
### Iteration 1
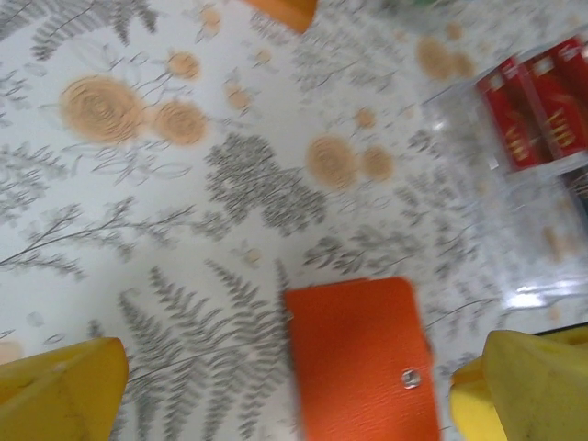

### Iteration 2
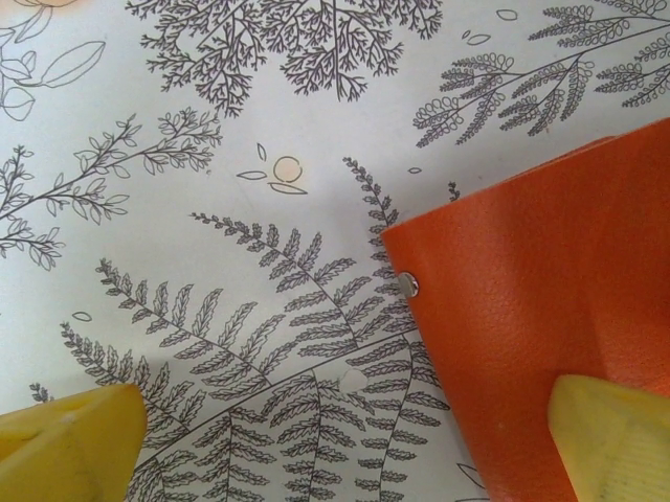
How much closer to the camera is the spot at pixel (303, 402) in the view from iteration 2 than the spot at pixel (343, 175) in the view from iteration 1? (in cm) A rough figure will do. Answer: 16
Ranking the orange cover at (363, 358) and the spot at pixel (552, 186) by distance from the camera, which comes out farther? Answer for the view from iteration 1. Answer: spot at pixel (552, 186)
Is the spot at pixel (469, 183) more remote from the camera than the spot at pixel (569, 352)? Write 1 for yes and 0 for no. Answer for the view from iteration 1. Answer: 1
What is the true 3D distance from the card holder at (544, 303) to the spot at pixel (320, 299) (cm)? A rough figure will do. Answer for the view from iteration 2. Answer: 5
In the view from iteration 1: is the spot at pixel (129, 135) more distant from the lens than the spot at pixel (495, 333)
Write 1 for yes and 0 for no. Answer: 1
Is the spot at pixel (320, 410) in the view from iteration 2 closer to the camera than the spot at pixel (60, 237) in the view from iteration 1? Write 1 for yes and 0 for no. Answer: 1
